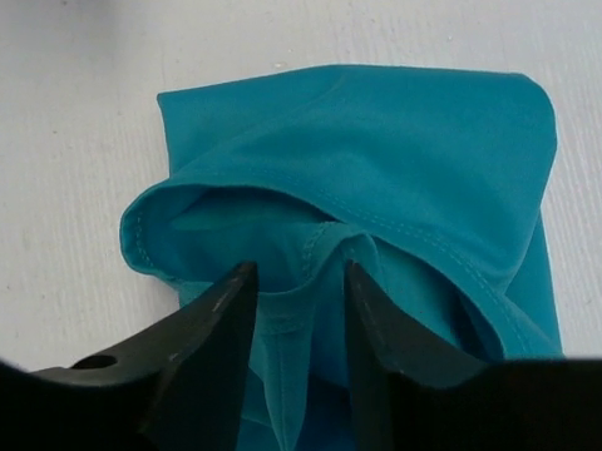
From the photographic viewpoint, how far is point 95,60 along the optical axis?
10.05 inches

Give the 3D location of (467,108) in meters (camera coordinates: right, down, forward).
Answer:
(0.069, -0.049, 0.201)

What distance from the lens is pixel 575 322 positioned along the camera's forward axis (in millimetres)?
231

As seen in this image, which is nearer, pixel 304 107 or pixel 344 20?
pixel 304 107

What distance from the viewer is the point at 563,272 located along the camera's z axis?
0.23 meters

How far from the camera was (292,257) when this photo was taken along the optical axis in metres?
0.17

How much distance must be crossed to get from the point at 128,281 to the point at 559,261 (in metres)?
0.21

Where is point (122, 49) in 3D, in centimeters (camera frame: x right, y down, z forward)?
(-9.2, -9.1, 25.5)

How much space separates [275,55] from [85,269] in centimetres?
14.4

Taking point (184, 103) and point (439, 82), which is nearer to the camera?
point (439, 82)

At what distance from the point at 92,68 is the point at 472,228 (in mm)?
204

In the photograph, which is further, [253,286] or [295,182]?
[295,182]

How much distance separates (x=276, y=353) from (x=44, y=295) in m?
0.15

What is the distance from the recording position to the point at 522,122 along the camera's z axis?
200 mm

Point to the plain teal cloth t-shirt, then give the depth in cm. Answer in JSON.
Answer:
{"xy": [395, 150], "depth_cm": 19.4}

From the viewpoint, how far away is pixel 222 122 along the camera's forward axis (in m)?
0.22

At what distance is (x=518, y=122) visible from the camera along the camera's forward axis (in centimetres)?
20.0

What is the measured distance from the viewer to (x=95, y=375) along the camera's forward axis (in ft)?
0.22
